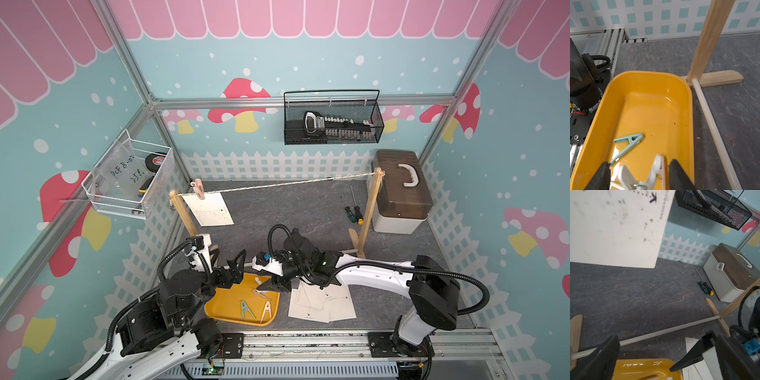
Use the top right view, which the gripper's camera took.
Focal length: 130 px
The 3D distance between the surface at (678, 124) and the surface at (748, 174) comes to 130 mm.
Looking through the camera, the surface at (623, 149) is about 240 mm away.
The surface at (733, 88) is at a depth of 346 mm.
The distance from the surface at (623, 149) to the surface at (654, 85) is 142 mm.
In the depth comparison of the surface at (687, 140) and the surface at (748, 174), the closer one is the surface at (687, 140).
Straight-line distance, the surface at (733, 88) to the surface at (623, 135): 274 mm.
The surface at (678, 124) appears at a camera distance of 276 mm.
